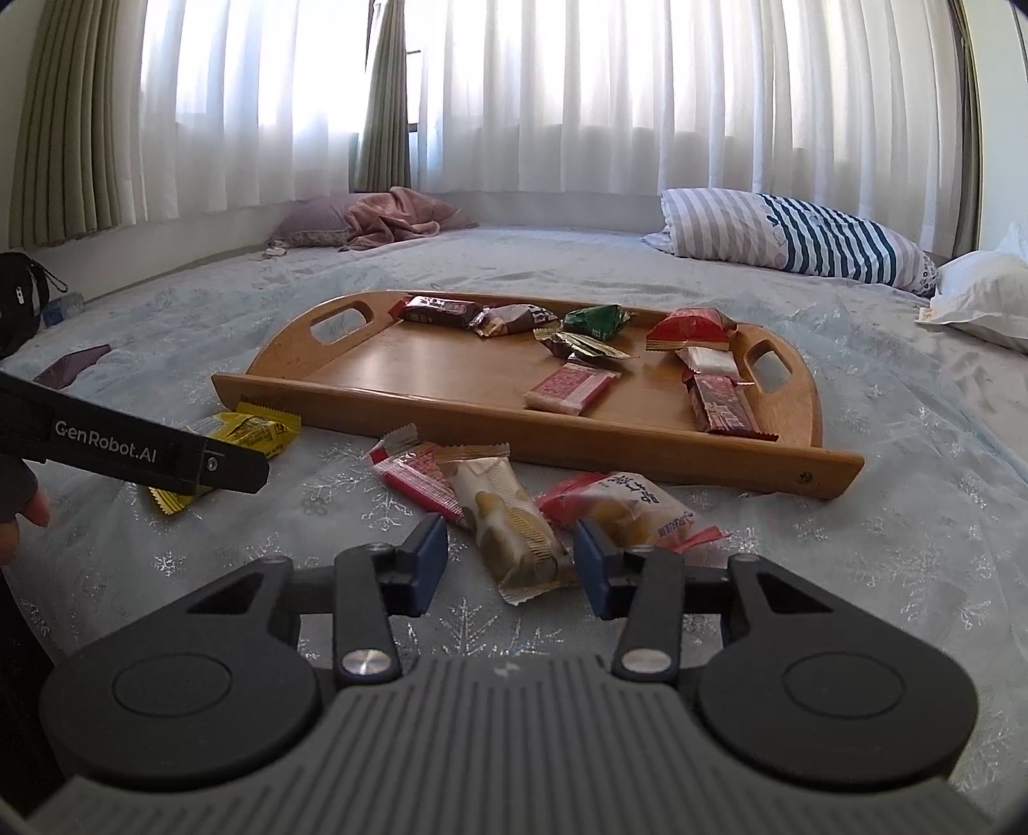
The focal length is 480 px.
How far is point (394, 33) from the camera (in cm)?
140.1
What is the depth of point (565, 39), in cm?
137.3
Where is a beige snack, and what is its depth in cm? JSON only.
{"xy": [522, 552], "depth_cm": 13.5}
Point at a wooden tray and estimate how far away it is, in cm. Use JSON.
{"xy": [387, 375], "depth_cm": 32.2}
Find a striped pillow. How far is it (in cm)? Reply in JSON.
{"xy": [712, 224], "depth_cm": 109.7}
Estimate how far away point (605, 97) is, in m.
1.454
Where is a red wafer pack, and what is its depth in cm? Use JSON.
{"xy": [691, 325], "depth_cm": 33.9}
